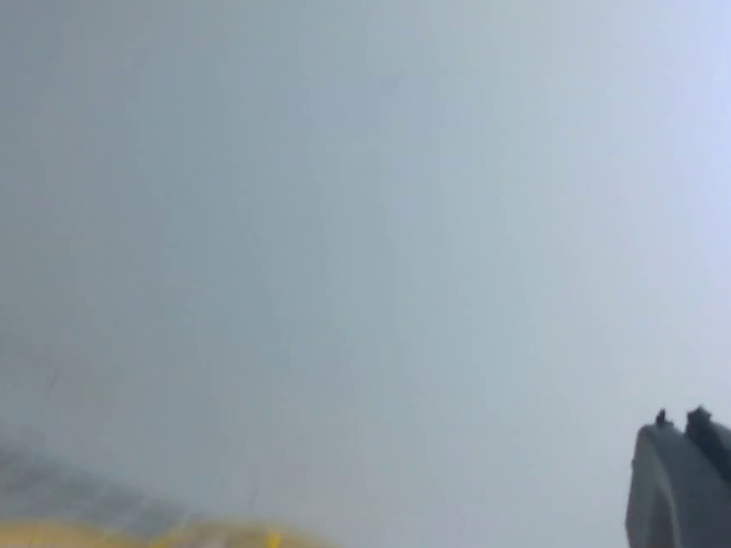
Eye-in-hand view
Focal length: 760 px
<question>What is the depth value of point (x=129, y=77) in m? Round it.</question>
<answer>0.58 meters</answer>
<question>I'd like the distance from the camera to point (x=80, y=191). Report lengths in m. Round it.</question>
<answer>0.59 meters</answer>
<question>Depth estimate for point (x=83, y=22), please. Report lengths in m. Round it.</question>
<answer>0.57 meters</answer>
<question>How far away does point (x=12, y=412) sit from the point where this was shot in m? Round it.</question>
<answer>0.61 meters</answer>
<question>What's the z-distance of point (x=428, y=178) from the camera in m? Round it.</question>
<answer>0.59 meters</answer>
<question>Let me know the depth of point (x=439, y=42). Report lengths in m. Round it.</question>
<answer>0.58 meters</answer>
